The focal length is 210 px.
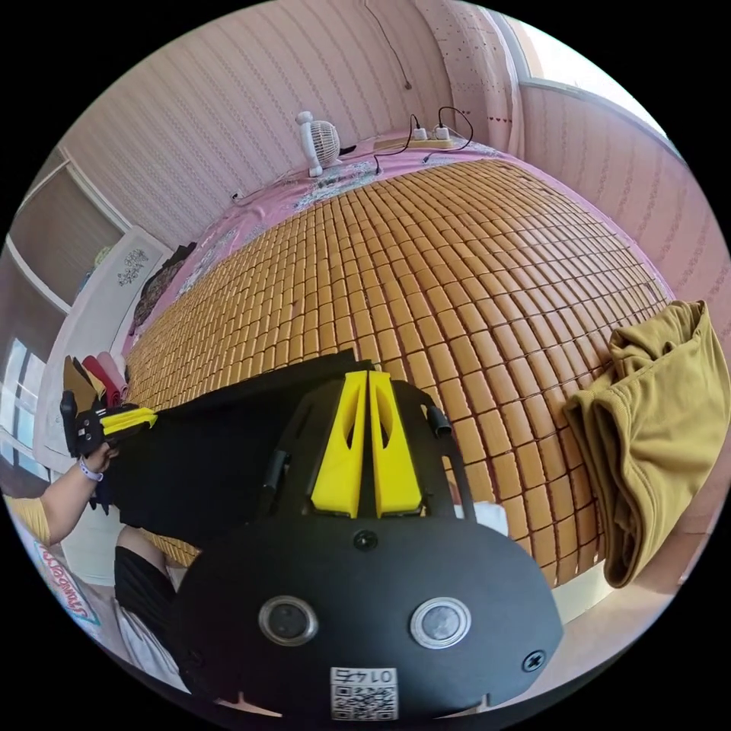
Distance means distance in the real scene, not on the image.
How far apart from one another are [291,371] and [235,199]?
5.903ft

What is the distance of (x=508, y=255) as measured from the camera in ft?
0.769

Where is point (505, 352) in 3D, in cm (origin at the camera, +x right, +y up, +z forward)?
(13.9, 1.8, 18.7)

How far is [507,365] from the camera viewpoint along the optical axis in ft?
0.603

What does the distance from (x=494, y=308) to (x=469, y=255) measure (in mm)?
102

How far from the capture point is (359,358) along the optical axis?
239 millimetres

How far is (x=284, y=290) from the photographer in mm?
349

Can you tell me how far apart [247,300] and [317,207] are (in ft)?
1.126

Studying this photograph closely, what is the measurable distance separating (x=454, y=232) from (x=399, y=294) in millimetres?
158

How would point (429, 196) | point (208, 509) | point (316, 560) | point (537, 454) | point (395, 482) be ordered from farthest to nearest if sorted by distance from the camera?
point (429, 196), point (208, 509), point (537, 454), point (395, 482), point (316, 560)

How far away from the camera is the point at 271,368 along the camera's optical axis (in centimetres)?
27.6

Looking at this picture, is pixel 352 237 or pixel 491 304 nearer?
pixel 491 304

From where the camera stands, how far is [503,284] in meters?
0.217

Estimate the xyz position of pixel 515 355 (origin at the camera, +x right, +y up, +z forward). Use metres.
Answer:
(0.148, 0.016, 0.182)

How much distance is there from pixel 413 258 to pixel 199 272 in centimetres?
86.5

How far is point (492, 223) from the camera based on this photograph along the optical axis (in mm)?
268

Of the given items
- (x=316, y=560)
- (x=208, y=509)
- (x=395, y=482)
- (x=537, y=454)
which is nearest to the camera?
(x=316, y=560)

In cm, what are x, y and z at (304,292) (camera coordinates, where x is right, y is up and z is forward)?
(-10.3, 13.1, 33.0)

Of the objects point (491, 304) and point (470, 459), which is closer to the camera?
point (470, 459)

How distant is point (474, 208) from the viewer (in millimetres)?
293

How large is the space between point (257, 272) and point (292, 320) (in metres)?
0.230

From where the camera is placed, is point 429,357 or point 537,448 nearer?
point 537,448

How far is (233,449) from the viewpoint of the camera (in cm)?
23.5
